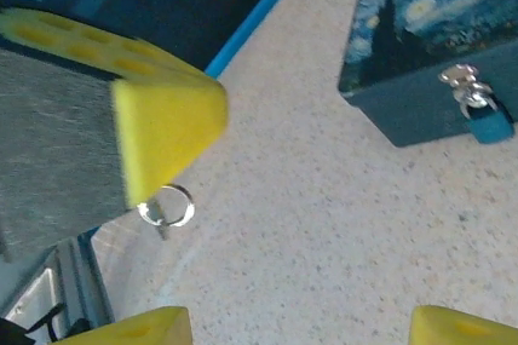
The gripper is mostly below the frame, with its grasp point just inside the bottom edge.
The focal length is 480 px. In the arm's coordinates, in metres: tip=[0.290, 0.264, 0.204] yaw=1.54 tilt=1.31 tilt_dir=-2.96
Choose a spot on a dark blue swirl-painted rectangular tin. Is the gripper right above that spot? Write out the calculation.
Dark blue swirl-painted rectangular tin: pixel (517, 0)
Going straight down, the gripper lands: below the picture
Offset right in the picture ≈ 0.075 m
Offset up in the picture ≈ 0.213 m
Picture right, in the arm's axes = (cos(yaw), sin(yaw)) = (cos(1.54), sin(1.54)) = (0.031, 1.000)
Picture up, in the arm's axes = (-sin(yaw), cos(yaw)) = (-1.000, 0.031)
Move = offset right × picture right + offset up × picture up = 0.075 × (0.031, 1.000) + 0.213 × (-1.000, 0.031) = (-0.211, 0.082) m
New position = tip + move = (0.290, 0.264) + (-0.211, 0.082) = (0.079, 0.346) m
Length of the move = √((-0.211)² + 0.082²) = 0.226 m
Lined up (within 0.02 m)? 0.226 ≥ 0.02, so no
